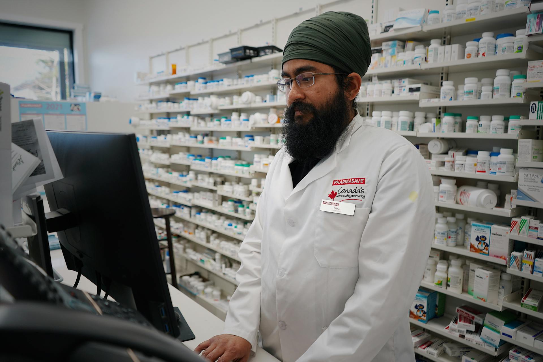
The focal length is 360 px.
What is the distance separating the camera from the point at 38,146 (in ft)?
3.27

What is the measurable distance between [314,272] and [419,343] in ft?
5.30

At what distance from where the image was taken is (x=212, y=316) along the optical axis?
4.72 ft

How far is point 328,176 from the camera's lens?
4.37 feet

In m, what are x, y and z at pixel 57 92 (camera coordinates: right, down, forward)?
(-4.62, -1.92, 7.79)

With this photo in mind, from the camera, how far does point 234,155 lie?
420 centimetres

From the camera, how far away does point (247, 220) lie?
373cm

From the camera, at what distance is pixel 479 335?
2.16 metres

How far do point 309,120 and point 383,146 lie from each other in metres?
0.32

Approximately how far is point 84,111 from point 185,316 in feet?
16.6

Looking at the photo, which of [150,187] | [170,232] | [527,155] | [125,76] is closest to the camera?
[527,155]

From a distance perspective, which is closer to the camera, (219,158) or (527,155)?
(527,155)

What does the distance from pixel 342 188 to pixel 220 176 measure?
3.04 metres

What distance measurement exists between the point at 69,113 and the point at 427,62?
5.10 meters

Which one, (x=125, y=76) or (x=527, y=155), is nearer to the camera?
(x=527, y=155)

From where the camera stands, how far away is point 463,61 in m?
2.04

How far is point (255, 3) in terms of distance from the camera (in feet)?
12.5

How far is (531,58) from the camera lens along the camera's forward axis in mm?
1846

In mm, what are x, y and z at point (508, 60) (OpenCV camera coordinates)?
(1263, -644, 1931)

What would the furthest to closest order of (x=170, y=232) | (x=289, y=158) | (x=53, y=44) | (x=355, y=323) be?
(x=53, y=44) > (x=170, y=232) > (x=289, y=158) > (x=355, y=323)

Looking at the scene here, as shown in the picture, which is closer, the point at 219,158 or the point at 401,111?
the point at 401,111

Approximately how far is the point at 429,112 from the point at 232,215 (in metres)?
2.11

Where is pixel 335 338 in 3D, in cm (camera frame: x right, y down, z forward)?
(20, 48, 111)
